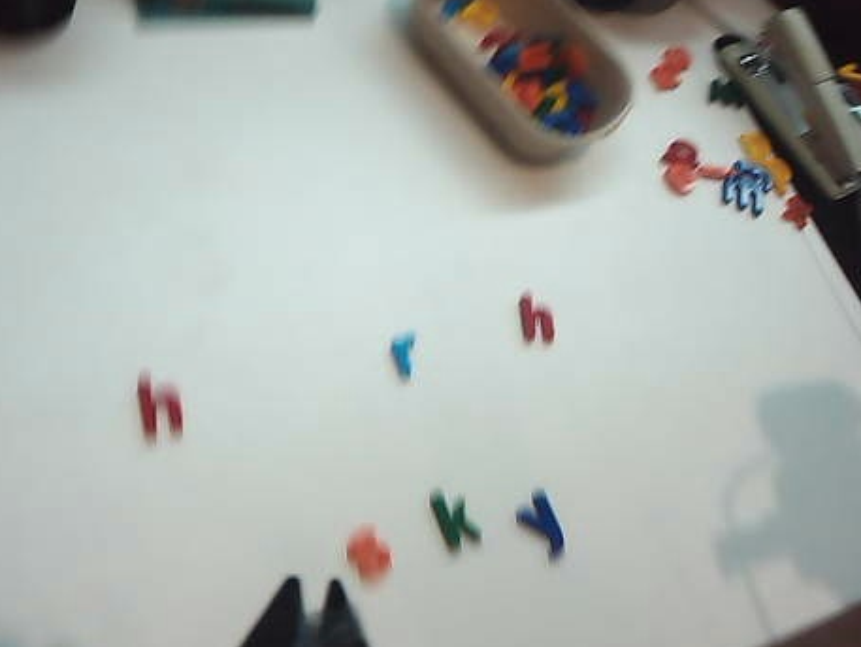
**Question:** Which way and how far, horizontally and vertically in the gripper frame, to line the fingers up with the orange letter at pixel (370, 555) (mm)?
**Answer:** left: 7 and down: 279

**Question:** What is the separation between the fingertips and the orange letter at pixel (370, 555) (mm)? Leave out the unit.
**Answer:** 385

